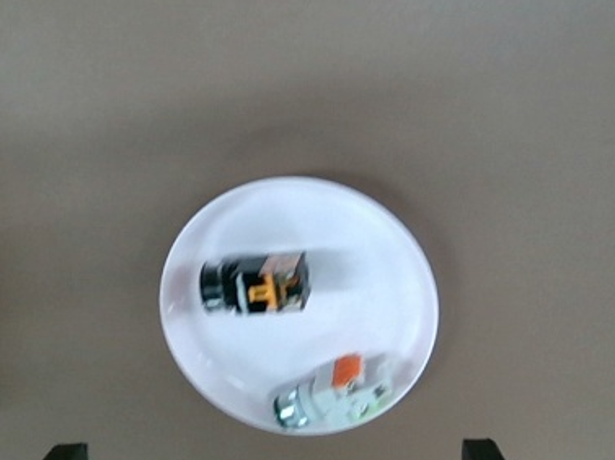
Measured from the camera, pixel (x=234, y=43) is thirty-nine centimetres away.
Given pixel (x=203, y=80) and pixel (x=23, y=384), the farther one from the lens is pixel (x=23, y=384).
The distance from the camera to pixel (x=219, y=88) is forty centimetres.
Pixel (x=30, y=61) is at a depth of forty-one centimetres.
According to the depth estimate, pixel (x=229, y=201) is forty-one centimetres from the camera.
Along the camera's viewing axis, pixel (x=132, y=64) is forty centimetres out.
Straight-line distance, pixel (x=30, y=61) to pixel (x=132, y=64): seven centimetres.
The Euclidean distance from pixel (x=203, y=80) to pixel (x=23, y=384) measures twenty-eight centimetres.
